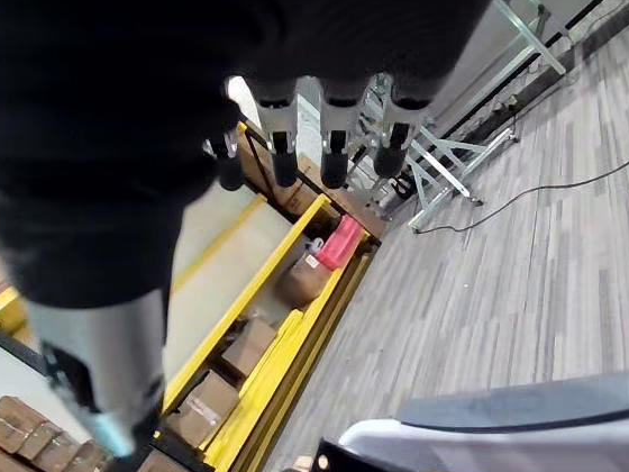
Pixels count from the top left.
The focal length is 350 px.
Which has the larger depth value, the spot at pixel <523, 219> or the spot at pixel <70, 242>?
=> The spot at pixel <523, 219>, I'd say.
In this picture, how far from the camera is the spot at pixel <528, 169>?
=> 1.69 meters, roughly.
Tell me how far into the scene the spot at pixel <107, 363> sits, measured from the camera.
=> The camera is 0.10 meters from the spot at pixel <107, 363>.
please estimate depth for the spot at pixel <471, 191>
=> Maybe 2.01 meters.
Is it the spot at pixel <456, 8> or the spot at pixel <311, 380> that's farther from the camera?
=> The spot at pixel <311, 380> is more distant.
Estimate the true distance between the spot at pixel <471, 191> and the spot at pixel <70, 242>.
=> I'd say 2.15 meters.
